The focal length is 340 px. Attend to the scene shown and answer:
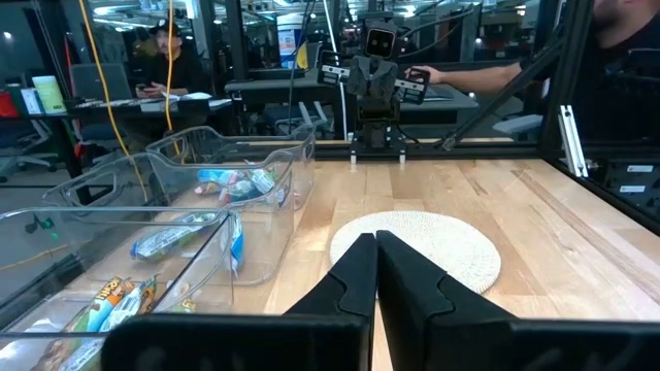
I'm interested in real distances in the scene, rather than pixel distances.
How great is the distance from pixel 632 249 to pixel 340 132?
2.444 feet

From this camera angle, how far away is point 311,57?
52.99 inches

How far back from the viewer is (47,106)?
2129mm

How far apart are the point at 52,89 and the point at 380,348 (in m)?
2.714

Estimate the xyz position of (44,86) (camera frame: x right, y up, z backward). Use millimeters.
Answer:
(-1832, 656, -2100)

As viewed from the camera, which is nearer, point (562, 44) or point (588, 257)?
point (588, 257)

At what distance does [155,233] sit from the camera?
37.5 cm

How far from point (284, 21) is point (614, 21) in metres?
1.068

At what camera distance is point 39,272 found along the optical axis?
1.191 feet

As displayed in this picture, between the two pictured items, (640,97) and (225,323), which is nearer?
(225,323)

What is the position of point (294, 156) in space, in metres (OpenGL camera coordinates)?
(-0.051, 0.044, -0.451)

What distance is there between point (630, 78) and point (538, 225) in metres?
0.481

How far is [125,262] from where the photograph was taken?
0.422m

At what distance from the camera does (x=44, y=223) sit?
0.357 metres

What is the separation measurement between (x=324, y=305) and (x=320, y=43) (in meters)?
1.394

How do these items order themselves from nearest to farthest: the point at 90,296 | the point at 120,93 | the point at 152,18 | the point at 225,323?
the point at 225,323 < the point at 90,296 < the point at 120,93 < the point at 152,18

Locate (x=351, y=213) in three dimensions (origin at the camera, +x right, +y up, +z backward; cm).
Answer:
(2.9, -3.9, -52.5)

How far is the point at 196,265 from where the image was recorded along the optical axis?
0.793ft

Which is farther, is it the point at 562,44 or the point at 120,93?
the point at 120,93

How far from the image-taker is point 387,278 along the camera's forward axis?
0.276ft

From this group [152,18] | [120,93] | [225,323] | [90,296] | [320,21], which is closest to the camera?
[225,323]

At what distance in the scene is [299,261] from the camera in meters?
0.413

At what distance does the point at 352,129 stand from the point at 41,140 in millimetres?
4371
